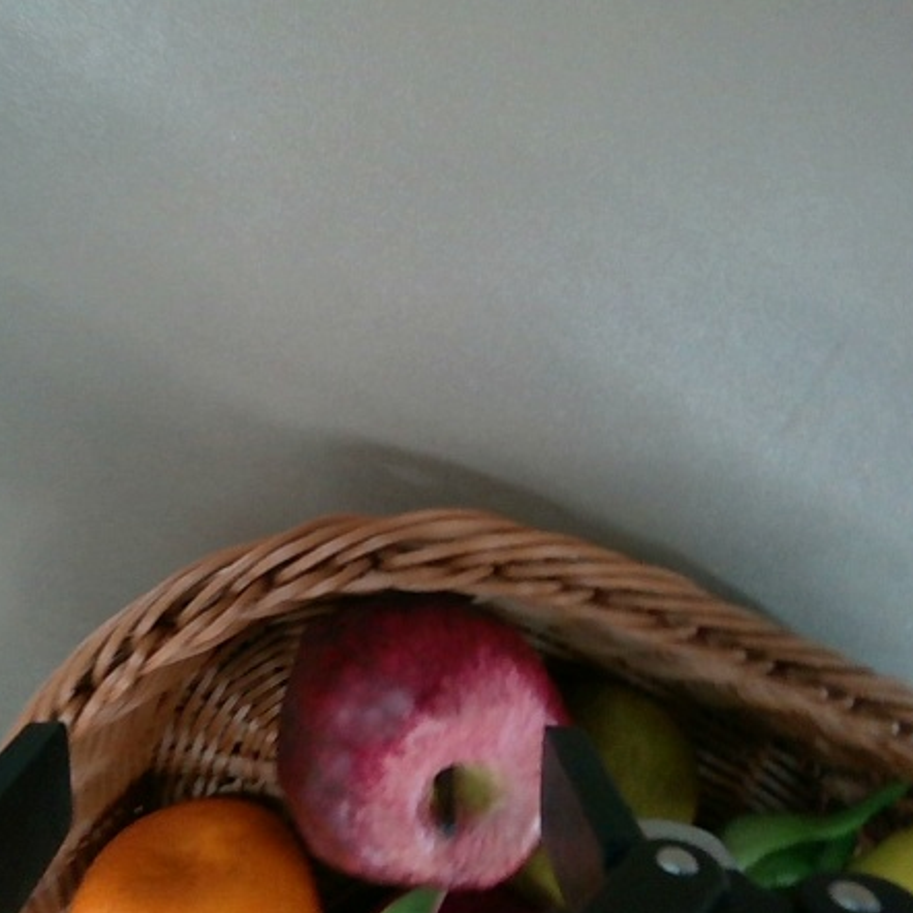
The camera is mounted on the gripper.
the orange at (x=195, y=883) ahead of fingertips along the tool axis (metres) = 0.050
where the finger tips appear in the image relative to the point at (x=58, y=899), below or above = above
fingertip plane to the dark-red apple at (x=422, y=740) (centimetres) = 1.5
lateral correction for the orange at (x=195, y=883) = left
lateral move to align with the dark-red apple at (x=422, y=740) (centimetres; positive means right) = 2.5
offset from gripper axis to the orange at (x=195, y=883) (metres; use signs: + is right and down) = [-0.034, 0.056]
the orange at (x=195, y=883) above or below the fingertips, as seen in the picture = below
